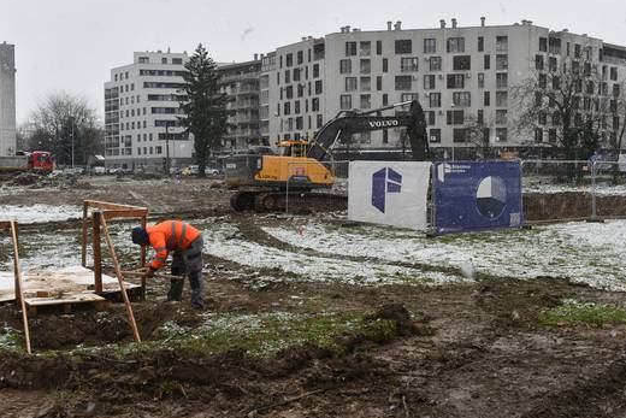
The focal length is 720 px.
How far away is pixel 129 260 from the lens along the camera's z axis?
15296 millimetres

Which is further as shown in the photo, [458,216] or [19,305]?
[458,216]

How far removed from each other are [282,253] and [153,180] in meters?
57.3

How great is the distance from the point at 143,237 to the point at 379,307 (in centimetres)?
344

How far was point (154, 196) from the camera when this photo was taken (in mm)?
40187

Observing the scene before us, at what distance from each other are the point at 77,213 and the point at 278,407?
2318 centimetres

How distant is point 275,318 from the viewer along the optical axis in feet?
30.9

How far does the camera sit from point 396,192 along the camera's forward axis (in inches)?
790

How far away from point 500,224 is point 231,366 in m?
14.0

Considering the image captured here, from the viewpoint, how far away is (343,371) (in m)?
7.08

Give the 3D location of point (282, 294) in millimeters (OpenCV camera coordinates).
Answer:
(-485, 1354, 11404)

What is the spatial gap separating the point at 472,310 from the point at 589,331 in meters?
1.86

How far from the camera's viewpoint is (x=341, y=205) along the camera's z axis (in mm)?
27308

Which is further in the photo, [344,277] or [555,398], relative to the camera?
[344,277]

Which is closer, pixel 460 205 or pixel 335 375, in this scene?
pixel 335 375

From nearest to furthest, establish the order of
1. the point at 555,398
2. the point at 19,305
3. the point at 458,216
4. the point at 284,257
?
the point at 555,398 → the point at 19,305 → the point at 284,257 → the point at 458,216

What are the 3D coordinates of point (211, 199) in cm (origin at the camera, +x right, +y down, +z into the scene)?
(-530, -50, 3768)

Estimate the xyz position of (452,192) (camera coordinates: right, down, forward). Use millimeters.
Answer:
(3654, -442, 18770)

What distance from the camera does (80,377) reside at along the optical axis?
270 inches

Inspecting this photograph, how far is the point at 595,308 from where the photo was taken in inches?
401

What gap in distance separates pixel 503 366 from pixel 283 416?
265 cm

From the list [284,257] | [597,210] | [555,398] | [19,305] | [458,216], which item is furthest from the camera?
[597,210]

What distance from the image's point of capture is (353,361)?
7373 millimetres
